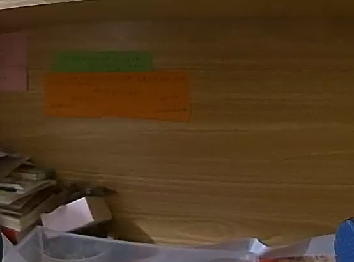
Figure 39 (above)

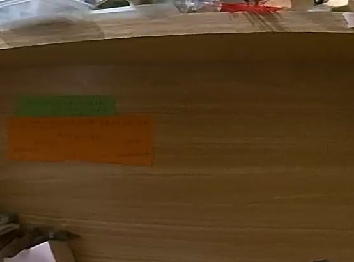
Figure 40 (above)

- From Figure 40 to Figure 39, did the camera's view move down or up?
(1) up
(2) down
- 2
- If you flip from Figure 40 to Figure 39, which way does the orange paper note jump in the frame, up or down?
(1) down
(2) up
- 2
